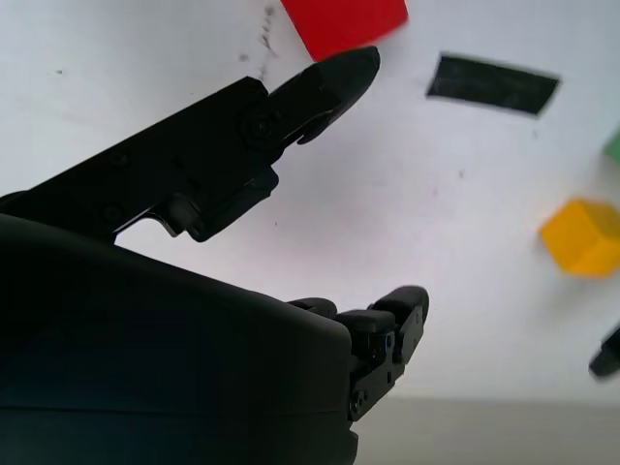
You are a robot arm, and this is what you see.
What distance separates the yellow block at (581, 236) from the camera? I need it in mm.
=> About 307 millimetres from the camera.
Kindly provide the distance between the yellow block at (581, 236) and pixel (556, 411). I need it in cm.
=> Best guess: 65.9 centimetres.
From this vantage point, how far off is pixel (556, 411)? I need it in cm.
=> 78.0 centimetres or so.
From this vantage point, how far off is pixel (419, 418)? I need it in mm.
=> The depth is 697 millimetres.
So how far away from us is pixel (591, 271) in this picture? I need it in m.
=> 0.320 metres, roughly.
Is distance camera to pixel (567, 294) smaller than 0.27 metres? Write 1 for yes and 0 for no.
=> 0
